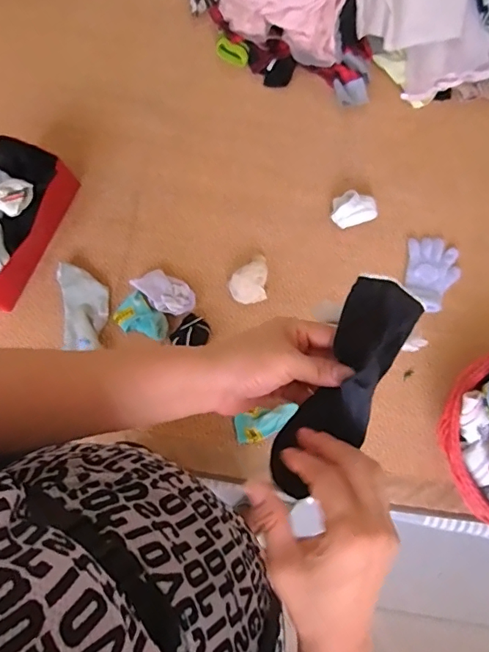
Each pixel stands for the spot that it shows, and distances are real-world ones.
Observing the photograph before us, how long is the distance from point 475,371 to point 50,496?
0.635 m

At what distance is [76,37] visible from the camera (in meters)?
1.063

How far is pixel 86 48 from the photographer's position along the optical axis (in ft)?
3.435

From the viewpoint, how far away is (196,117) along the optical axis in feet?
3.301

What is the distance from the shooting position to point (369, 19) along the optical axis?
88.9 centimetres

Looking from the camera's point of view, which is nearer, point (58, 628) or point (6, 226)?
point (58, 628)

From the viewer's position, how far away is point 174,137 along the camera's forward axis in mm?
1002

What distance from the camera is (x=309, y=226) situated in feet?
3.004

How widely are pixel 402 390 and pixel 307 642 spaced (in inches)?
23.21

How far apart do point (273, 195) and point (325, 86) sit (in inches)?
9.52

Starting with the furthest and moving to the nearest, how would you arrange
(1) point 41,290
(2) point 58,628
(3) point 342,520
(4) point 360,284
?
(1) point 41,290 > (4) point 360,284 > (3) point 342,520 > (2) point 58,628

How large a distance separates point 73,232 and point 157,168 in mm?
209

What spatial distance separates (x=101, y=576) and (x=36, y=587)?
0.186ft

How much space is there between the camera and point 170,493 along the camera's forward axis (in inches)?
16.29

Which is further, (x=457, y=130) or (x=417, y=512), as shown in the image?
(x=457, y=130)

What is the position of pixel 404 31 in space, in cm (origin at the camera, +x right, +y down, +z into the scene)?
(30.5, -56.1, 89.4)

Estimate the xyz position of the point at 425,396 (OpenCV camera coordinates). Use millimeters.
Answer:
(321, 124, 838)

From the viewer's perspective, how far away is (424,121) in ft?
3.055

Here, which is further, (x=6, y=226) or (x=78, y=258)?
(x=78, y=258)

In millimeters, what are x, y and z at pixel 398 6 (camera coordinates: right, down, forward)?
(285, -589, 869)

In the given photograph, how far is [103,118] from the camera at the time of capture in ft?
3.314

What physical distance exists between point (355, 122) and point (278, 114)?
159mm

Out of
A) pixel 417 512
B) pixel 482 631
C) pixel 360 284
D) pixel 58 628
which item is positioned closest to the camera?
pixel 58 628
